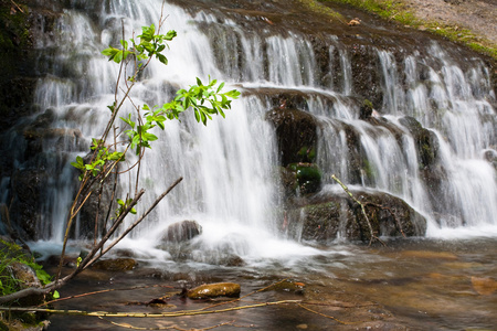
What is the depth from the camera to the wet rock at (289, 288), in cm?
475.8
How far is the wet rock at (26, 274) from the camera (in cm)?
329.1
